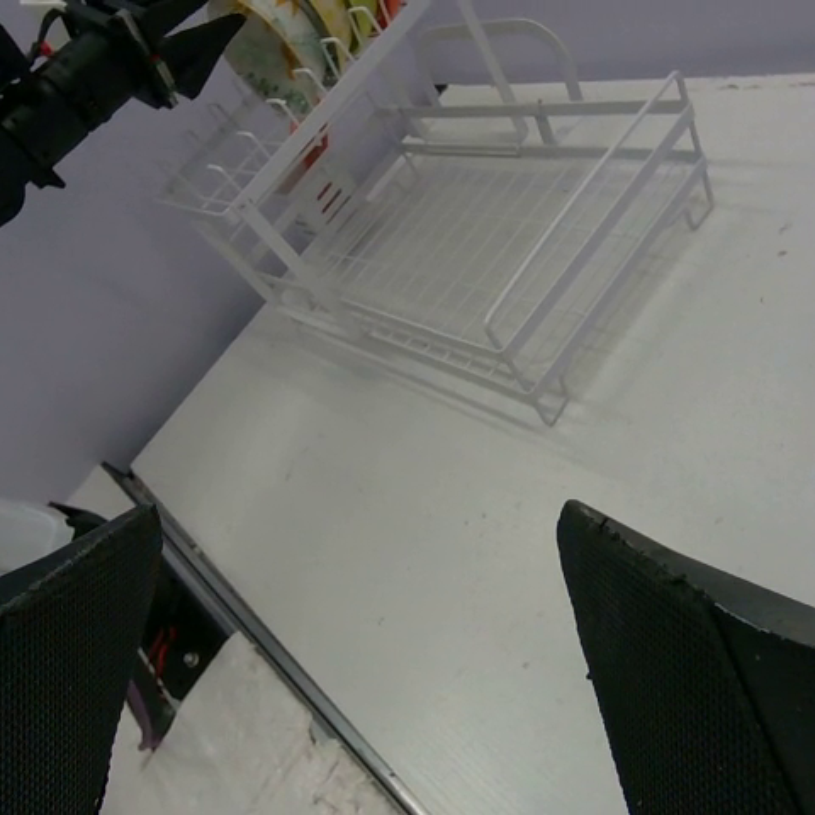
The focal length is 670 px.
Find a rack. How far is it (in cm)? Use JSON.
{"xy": [464, 238], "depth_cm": 73.9}
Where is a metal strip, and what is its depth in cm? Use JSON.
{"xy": [189, 561], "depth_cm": 69.1}
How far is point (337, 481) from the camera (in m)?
0.645
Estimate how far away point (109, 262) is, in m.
0.804
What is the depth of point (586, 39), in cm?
75.9
